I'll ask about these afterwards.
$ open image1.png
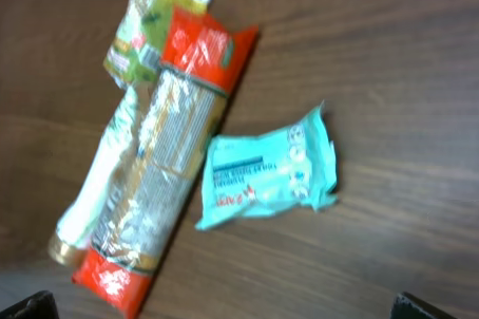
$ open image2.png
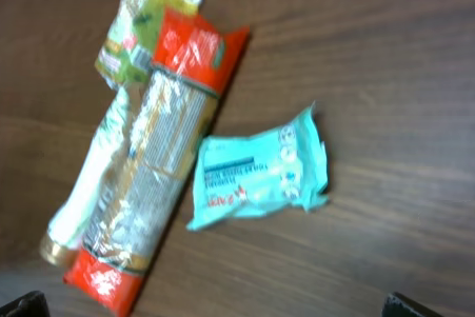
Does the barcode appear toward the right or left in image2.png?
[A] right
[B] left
B
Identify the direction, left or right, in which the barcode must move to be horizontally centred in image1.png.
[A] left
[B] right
B
